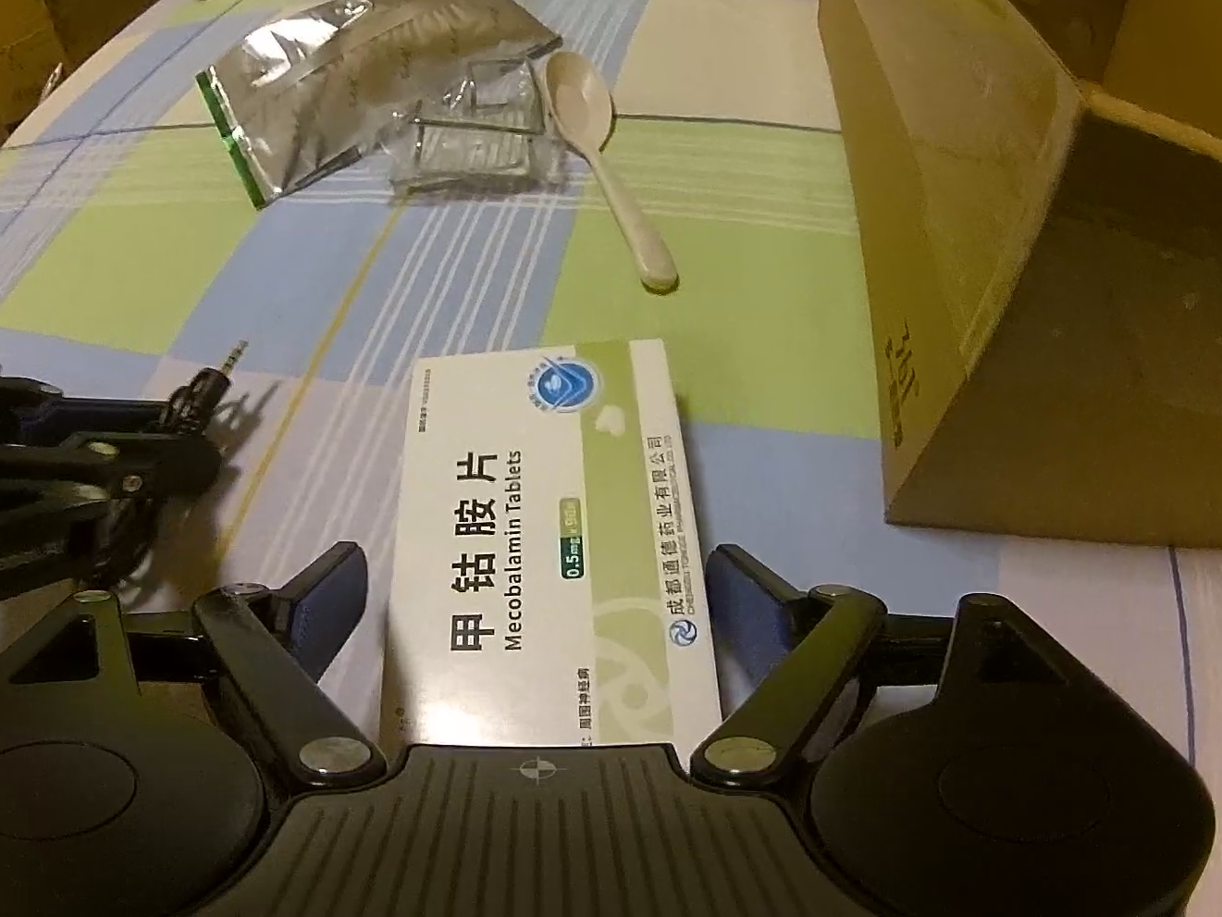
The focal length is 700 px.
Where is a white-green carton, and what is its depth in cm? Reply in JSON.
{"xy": [546, 595], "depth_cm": 12.5}
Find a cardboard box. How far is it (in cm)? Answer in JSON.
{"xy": [1059, 114], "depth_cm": 7.9}
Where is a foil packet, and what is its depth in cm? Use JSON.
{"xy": [309, 89], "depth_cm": 29.4}
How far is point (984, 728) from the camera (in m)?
0.05
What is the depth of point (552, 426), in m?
0.15
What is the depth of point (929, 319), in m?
0.15
